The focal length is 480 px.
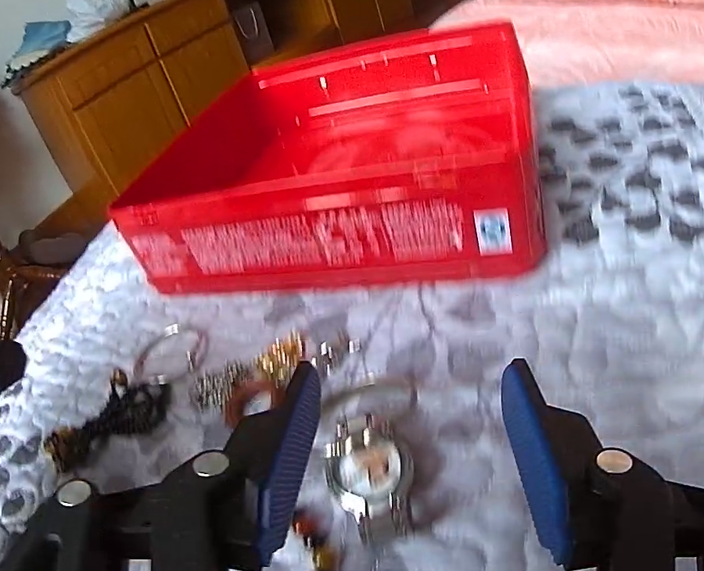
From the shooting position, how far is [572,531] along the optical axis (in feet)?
0.207

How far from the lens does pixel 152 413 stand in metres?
0.228

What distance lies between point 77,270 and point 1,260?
51.54 inches

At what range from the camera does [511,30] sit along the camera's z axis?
12.57 inches

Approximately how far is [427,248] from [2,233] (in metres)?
1.979

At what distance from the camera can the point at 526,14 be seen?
72.8cm

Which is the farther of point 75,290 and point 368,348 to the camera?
point 75,290

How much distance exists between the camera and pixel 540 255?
220 mm

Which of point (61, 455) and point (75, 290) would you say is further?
point (75, 290)

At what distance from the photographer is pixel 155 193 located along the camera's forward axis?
12.21 inches

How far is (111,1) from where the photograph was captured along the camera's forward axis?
1358 millimetres

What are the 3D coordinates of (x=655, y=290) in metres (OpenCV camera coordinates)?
(0.137, 0.004, 0.187)

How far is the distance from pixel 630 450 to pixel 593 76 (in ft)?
2.097

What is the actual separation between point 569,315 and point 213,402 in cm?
17.2

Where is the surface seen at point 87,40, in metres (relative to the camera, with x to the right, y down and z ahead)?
(-0.896, -0.767, 1.252)

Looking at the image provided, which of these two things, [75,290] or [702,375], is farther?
[75,290]

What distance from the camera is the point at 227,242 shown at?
0.251 metres
